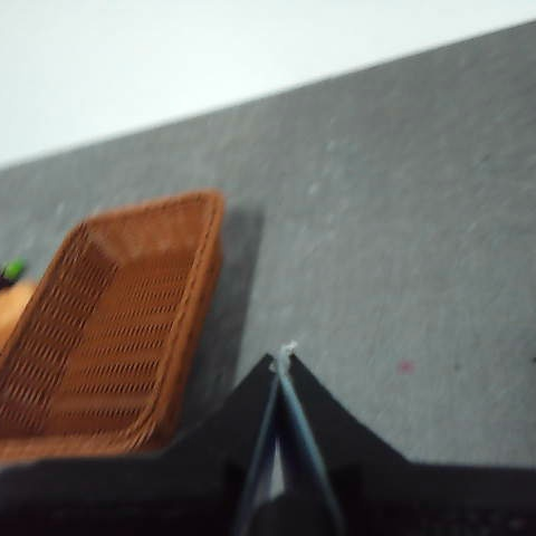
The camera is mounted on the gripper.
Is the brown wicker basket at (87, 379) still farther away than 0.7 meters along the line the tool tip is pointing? No
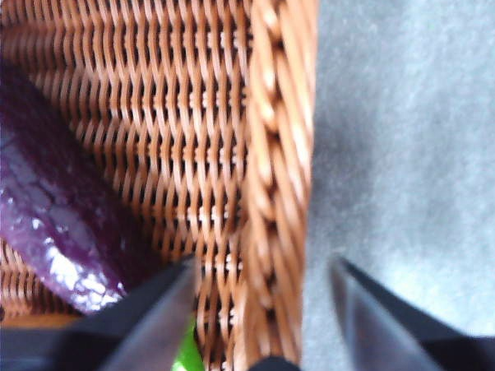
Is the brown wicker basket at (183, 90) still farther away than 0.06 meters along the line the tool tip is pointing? No
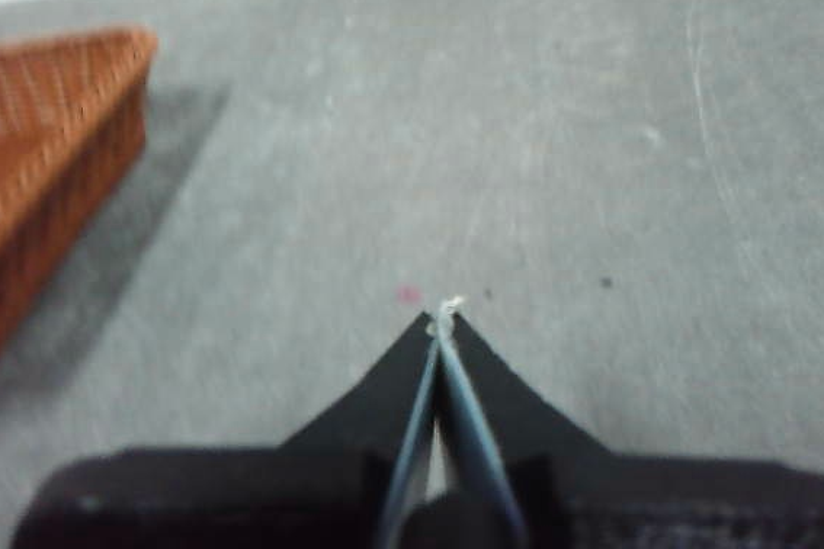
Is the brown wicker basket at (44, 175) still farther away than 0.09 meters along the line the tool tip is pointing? Yes
